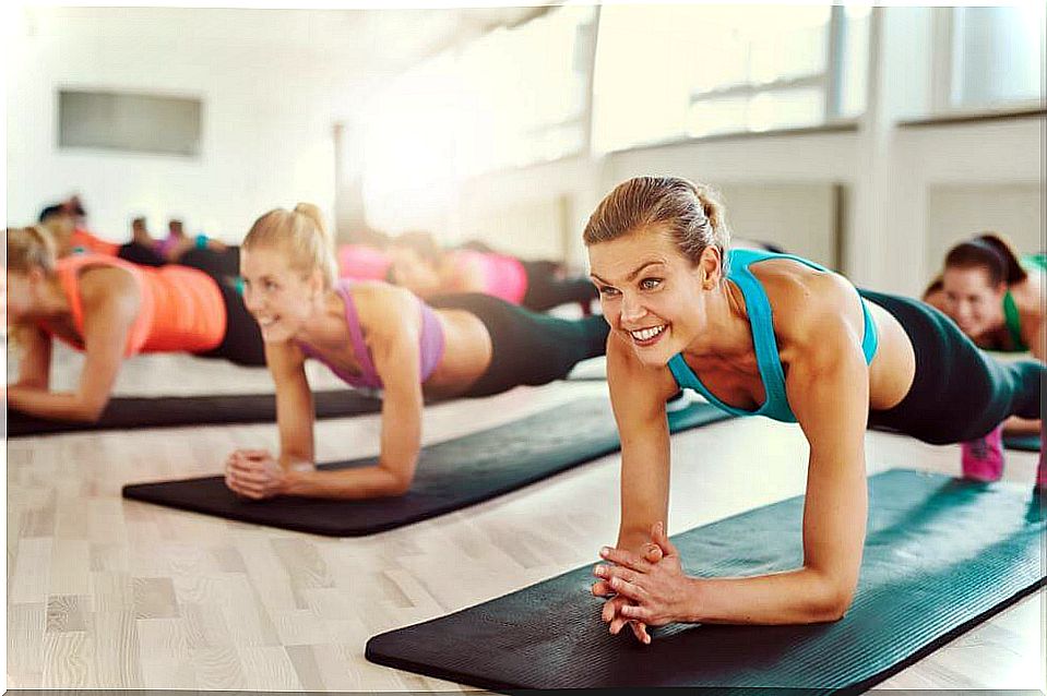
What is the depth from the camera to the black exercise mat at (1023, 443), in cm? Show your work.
Edges: (1002, 442), (1040, 442)
Real size across the view ≈ 11.1 cm
Size in pixels = 1040 - 1002 = 38 px
Focal length ≈ 1230 px
Depth = focal length · real size / size in pixels = 1230 · 11.1 / 38 = 359.3 cm
